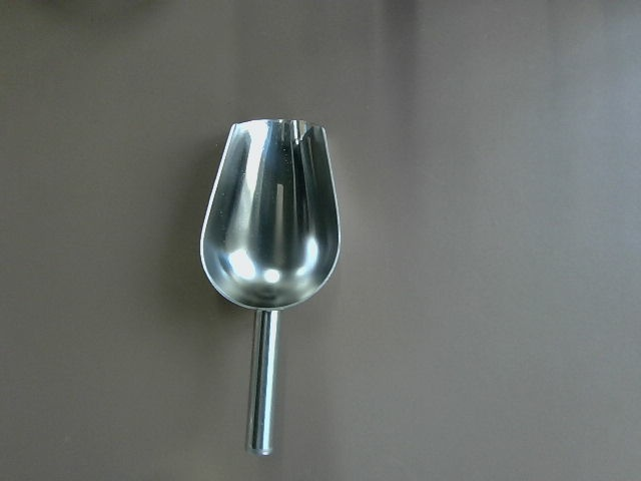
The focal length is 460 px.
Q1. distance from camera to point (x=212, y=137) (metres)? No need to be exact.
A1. About 0.35 m

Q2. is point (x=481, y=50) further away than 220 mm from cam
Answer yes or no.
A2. Yes

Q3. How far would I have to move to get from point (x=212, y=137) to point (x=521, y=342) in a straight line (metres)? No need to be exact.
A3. About 0.27 m

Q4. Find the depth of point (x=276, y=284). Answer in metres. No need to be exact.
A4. About 0.30 m

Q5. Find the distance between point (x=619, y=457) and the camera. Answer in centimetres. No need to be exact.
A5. About 32 cm

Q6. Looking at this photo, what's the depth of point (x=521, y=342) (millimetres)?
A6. About 331 mm

